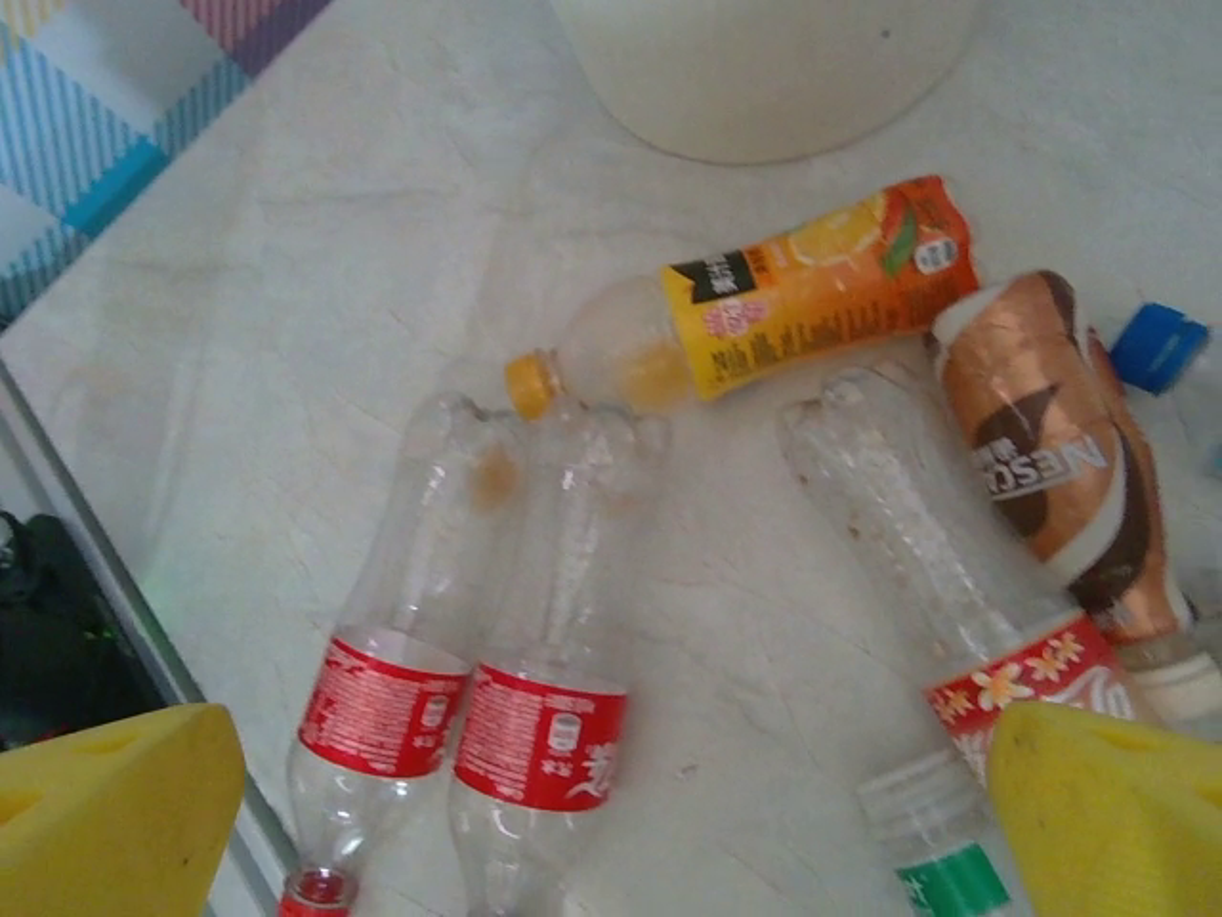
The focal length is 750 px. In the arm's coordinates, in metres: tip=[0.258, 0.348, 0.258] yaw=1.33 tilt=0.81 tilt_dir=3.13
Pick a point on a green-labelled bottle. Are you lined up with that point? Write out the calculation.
Green-labelled bottle: pixel (949, 885)
Where the gripper would land if lowered vertically: (746, 724)
Offset right in the picture ≈ 0.065 m
Offset up in the picture ≈ -0.050 m
Picture right, in the arm's axes = (cos(yaw), sin(yaw)) = (cos(1.33), sin(1.33)) = (0.238, 0.971)
Picture up, in the arm's axes = (-sin(yaw), cos(yaw)) = (-0.971, 0.238)
Move = offset right × picture right + offset up × picture up = 0.065 × (0.238, 0.971) + (-0.050) × (-0.971, 0.238) = (0.064, 0.051) m
New position = tip + move = (0.258, 0.348) + (0.064, 0.051) = (0.322, 0.399) m
Distance to move = √(0.064² + 0.051²) = 0.082 m
Lined up (within 0.02 m)? 0.082 ≥ 0.02, so no
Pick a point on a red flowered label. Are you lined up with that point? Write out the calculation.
Red flowered label: pixel (1028, 681)
Where the gripper would land if lowered vertically: (746, 724)
Offset right in the picture ≈ 0.095 m
Offset up in the picture ≈ 0.013 m
Picture right, in the arm's axes = (cos(yaw), sin(yaw)) = (cos(1.33), sin(1.33)) = (0.238, 0.971)
Picture up, in the arm's axes = (-sin(yaw), cos(yaw)) = (-0.971, 0.238)
Move = offset right × picture right + offset up × picture up = 0.095 × (0.238, 0.971) + 0.013 × (-0.971, 0.238) = (0.010, 0.095) m
New position = tip + move = (0.258, 0.348) + (0.010, 0.095) = (0.268, 0.443) m
Distance to move = √(0.010² + 0.095²) = 0.096 m
Lined up (within 0.02 m)? 0.096 ≥ 0.02, so no
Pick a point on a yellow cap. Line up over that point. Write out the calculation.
Yellow cap: pixel (533, 384)
Where the gripper would land if lowered vertically: (746, 724)
Offset right in the picture ≈ -0.082 m
Offset up in the picture ≈ 0.146 m
Picture right, in the arm's axes = (cos(yaw), sin(yaw)) = (cos(1.33), sin(1.33)) = (0.238, 0.971)
Picture up, in the arm's axes = (-sin(yaw), cos(yaw)) = (-0.971, 0.238)
Move = offset right × picture right + offset up × picture up = -0.082 × (0.238, 0.971) + 0.146 × (-0.971, 0.238) = (-0.161, -0.045) m
New position = tip + move = (0.258, 0.348) + (-0.161, -0.045) = (0.097, 0.303) m
Distance to move = √((-0.161)² + (-0.045)²) = 0.167 m
Already lined up (within 0.02 m)? 0.167 ≥ 0.02, so no
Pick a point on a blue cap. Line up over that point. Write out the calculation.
Blue cap: pixel (1159, 348)
Where the gripper would land if lowered vertically: (746, 724)
Offset right in the picture ≈ 0.163 m
Offset up in the picture ≈ 0.131 m
Picture right, in the arm's axes = (cos(yaw), sin(yaw)) = (cos(1.33), sin(1.33)) = (0.238, 0.971)
Picture up, in the arm's axes = (-sin(yaw), cos(yaw)) = (-0.971, 0.238)
Move = offset right × picture right + offset up × picture up = 0.163 × (0.238, 0.971) + 0.131 × (-0.971, 0.238) = (-0.088, 0.189) m
New position = tip + move = (0.258, 0.348) + (-0.088, 0.189) = (0.170, 0.537) m
Distance to move = √((-0.088)² + 0.189²) = 0.208 m
Already lined up (within 0.02 m)? 0.208 ≥ 0.02, so no
